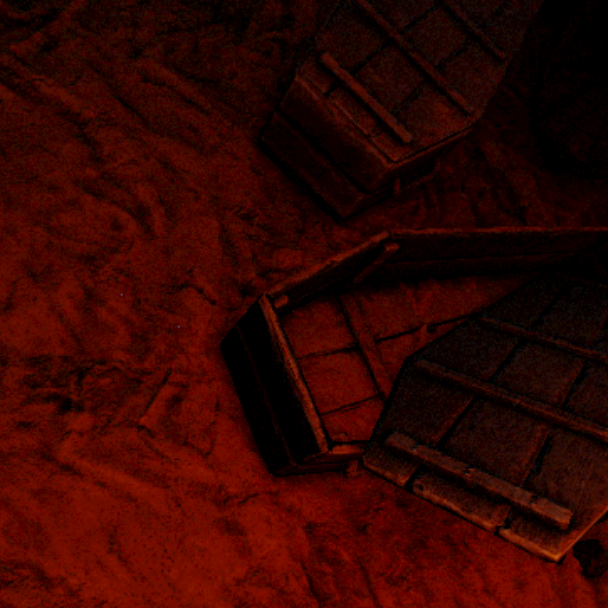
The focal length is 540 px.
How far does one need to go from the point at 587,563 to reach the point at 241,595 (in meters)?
1.41

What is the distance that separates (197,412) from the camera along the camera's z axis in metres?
1.63

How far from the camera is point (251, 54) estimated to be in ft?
8.38

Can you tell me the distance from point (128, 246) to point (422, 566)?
4.82 ft

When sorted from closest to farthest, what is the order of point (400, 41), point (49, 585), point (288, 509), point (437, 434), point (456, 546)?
point (49, 585) → point (437, 434) → point (288, 509) → point (456, 546) → point (400, 41)

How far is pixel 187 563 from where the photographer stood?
1.41 metres

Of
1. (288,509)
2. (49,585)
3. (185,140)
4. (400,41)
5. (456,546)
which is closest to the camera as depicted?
(49,585)

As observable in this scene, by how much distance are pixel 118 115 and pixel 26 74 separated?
0.33m

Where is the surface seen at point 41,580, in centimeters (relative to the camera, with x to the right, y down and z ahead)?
(-66, 69, 120)

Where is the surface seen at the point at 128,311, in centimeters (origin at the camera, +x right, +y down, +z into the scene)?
(-56, 3, 167)

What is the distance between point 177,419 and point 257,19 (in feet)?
6.35

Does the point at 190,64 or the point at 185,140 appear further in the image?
the point at 190,64

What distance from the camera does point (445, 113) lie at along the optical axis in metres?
2.32

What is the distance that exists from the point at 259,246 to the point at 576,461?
1254 mm

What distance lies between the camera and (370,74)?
2.18 metres

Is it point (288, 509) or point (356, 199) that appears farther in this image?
point (356, 199)

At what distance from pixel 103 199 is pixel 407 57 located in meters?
1.34

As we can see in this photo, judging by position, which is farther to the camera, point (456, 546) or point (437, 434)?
point (456, 546)

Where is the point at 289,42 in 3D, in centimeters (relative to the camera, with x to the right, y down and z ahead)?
(-9, -117, 268)

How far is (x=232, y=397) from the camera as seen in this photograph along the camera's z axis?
173 centimetres

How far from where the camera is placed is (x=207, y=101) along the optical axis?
7.45ft

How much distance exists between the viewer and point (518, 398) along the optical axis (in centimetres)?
165

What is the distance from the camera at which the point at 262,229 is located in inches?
83.8
